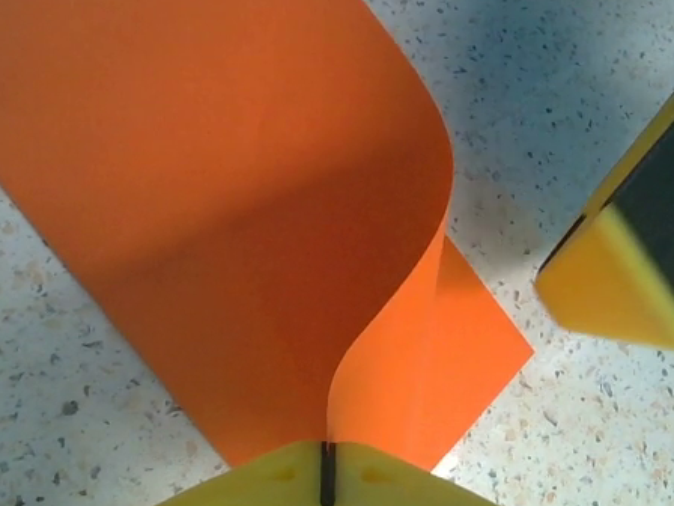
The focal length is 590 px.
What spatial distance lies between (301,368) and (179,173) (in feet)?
0.205

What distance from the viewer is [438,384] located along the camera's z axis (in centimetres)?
17.5

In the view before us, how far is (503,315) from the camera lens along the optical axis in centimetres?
18.8

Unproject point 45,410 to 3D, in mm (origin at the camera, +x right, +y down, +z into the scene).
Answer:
(-68, 37, 135)

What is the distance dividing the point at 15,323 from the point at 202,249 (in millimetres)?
48

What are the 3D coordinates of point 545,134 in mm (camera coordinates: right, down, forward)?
(75, -42, 212)

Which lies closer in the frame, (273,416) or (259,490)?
(259,490)

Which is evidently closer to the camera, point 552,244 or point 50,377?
point 50,377

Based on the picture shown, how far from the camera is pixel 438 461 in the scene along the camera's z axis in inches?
6.67

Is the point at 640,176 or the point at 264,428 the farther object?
the point at 264,428

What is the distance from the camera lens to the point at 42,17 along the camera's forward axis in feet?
0.502

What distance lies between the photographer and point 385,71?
0.190 metres

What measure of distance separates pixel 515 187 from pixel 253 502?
15.8 centimetres

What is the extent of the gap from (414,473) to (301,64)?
0.443 feet

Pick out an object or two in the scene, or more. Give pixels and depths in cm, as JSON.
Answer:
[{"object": "orange sheet", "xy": [188, 170], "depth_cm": 16.0}]

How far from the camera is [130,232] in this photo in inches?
5.91

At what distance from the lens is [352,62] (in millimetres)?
186

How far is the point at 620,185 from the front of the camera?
12.1 centimetres
